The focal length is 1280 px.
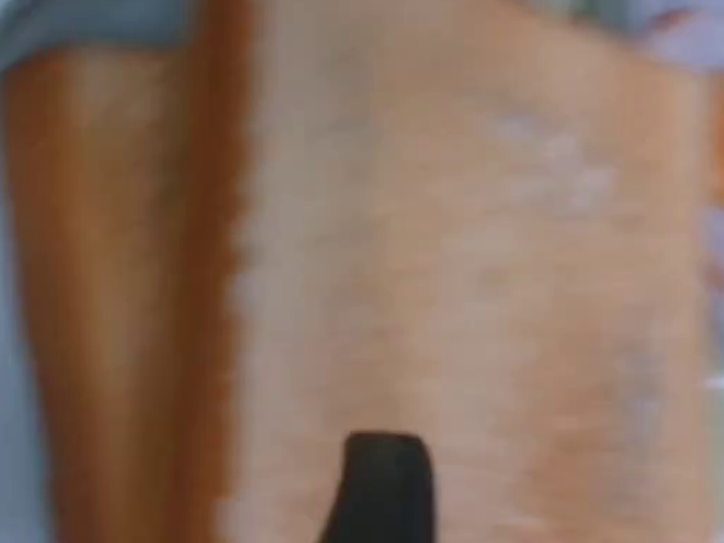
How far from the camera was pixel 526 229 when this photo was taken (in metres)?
0.215

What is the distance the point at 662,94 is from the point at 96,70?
0.119m

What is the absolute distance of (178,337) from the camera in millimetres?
182

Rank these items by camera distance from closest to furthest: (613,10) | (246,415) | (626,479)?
(246,415) < (626,479) < (613,10)

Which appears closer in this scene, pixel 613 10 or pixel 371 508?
pixel 371 508

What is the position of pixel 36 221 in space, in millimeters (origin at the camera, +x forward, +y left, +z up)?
(184, 47, 7)

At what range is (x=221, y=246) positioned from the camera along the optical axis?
0.176m

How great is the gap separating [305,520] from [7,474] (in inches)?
1.85

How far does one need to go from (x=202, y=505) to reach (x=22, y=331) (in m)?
0.042

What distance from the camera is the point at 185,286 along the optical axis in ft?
0.596

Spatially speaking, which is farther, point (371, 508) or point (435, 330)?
point (435, 330)

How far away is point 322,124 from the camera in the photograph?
183 millimetres

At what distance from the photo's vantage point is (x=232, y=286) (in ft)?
0.571

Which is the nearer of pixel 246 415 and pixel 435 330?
pixel 246 415

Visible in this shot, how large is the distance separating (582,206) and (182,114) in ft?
0.252

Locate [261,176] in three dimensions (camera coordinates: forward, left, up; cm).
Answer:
(17.7, 1.4, 1.3)

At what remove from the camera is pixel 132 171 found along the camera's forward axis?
18.5 centimetres

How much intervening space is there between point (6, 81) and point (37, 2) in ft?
0.045

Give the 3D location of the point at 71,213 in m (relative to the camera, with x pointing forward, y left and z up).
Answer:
(0.182, 0.042, 0.008)

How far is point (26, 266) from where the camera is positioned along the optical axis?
187 millimetres

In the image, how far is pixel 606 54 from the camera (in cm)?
23.8

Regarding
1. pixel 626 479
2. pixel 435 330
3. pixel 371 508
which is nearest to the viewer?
pixel 371 508

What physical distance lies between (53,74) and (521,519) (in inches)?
3.92
